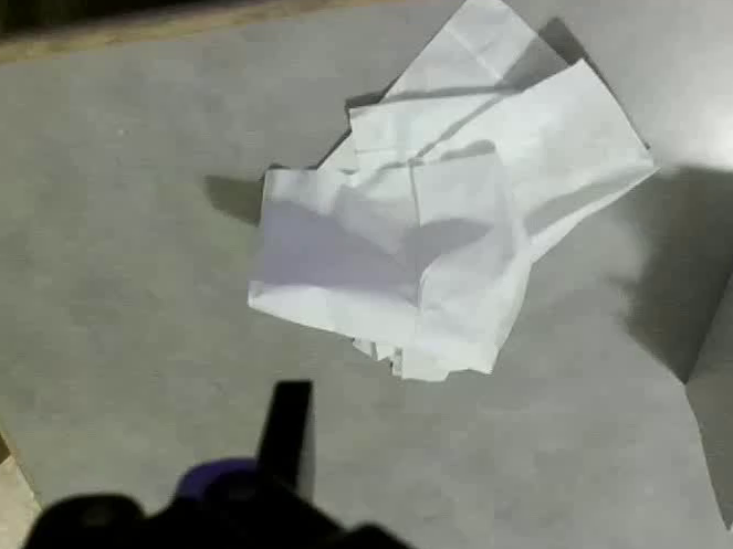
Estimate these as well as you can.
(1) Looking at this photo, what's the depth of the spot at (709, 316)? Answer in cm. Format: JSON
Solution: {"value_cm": 52.7}
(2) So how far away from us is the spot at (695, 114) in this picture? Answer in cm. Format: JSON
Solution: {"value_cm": 46.2}
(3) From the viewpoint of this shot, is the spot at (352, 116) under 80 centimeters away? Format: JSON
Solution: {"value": true}
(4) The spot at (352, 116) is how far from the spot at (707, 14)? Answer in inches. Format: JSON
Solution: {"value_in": 8.0}
